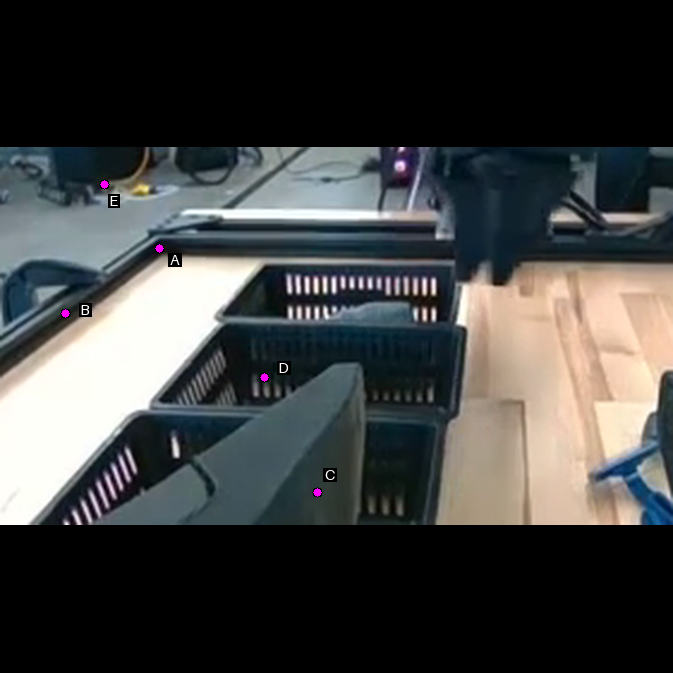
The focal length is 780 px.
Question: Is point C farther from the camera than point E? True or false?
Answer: False.

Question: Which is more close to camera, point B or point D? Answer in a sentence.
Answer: Between point B and point D, the one more in the foreground is point D.

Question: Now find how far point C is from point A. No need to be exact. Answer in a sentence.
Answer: distance from point A to point C is roughly 30 inches

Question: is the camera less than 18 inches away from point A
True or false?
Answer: False.

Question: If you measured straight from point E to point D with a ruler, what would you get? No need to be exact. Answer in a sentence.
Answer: The distance from point E to point D is 138 inches.

